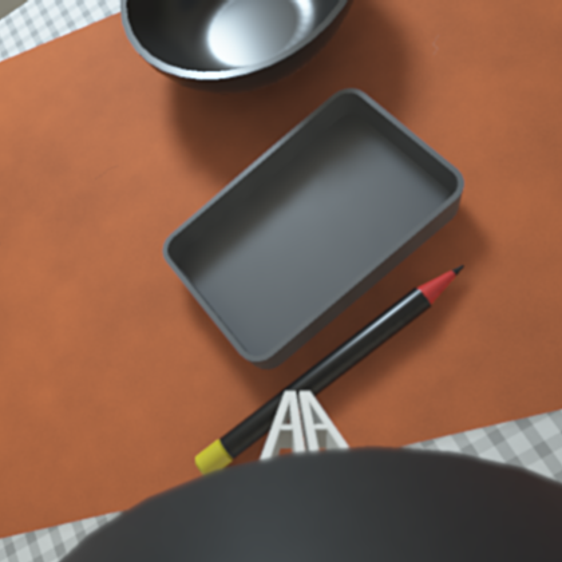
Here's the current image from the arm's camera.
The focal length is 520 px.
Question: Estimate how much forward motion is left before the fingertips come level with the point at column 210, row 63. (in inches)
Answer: Around 6.6 in

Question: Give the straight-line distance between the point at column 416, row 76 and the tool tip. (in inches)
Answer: Around 6.9 in

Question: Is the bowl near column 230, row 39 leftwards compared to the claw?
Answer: Yes

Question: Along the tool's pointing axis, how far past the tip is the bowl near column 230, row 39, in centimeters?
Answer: Around 17.4 cm

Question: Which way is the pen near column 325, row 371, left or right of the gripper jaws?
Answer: Right

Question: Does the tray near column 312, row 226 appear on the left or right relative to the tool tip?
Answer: Right

